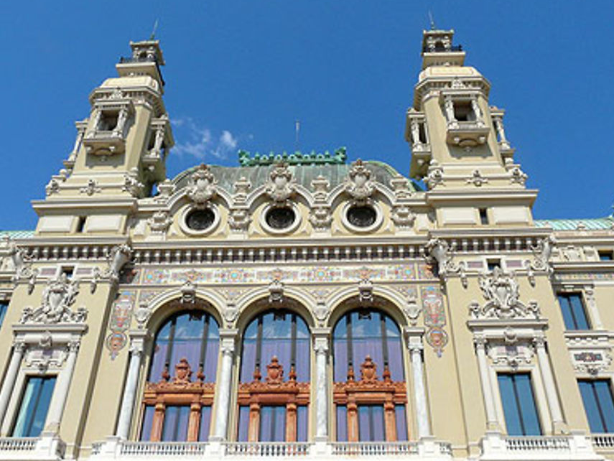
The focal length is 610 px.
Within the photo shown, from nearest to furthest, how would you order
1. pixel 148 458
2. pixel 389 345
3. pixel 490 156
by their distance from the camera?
pixel 148 458, pixel 389 345, pixel 490 156

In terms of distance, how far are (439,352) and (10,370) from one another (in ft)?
66.4

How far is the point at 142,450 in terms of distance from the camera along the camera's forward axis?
86.6 ft

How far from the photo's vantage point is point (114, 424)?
90.4 feet

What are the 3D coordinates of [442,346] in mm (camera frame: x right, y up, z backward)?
(6471, -5553, -29205)

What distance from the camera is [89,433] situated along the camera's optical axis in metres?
27.4

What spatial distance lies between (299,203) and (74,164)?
14.6 metres

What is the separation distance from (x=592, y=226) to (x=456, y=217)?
12.7 m

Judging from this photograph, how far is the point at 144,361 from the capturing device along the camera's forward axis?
30011mm

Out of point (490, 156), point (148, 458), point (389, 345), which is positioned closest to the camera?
point (148, 458)

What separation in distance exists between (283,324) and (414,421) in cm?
808

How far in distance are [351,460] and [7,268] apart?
2380cm

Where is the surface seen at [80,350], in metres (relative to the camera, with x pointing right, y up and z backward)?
(-10.87, -5.76, -29.22)

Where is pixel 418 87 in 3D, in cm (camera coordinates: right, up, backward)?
(754, 971, -4099)

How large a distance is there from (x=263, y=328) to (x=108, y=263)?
897 cm

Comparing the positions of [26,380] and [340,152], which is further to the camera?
[340,152]

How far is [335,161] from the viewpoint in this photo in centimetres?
4146

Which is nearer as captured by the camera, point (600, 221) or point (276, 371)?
point (276, 371)

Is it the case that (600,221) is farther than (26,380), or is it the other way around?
(600,221)

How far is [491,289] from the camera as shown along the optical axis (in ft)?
98.1

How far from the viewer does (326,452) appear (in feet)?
84.6

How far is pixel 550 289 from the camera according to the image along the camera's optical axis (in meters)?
30.1

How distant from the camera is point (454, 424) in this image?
26.8 m
